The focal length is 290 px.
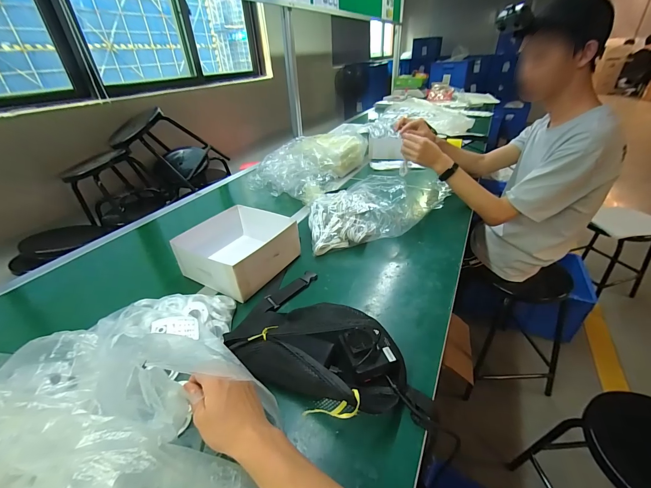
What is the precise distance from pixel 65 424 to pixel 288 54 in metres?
1.64

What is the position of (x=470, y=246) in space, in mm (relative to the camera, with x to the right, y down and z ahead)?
(567, 12, 1143)

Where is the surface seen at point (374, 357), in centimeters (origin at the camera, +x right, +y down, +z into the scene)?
(7.4, 16.9, 43.8)

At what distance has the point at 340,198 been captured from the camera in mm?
792

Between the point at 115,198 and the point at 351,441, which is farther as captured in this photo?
the point at 115,198

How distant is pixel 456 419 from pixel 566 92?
126.0cm

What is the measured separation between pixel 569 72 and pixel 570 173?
270 mm

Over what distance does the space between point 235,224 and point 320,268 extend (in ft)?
0.91

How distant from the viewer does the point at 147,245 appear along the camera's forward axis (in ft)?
5.82

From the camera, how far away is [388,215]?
2.875 feet

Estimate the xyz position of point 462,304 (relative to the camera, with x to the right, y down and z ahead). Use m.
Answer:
(0.699, 0.306, 1.492)

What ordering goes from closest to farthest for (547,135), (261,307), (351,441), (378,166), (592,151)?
(351,441) → (261,307) → (592,151) → (547,135) → (378,166)

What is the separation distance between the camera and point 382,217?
878 millimetres

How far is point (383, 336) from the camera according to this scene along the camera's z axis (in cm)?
46.4

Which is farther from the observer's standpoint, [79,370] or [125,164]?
[125,164]

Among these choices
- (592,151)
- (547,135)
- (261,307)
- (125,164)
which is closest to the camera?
(261,307)

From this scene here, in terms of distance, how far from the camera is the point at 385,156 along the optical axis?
137.1cm

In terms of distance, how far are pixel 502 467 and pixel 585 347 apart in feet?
2.65

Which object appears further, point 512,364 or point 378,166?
point 512,364

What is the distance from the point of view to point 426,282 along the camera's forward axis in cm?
62.3

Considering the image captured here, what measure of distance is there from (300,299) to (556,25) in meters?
1.02

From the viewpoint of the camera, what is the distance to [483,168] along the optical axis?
1.08 metres

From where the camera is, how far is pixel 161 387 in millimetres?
326
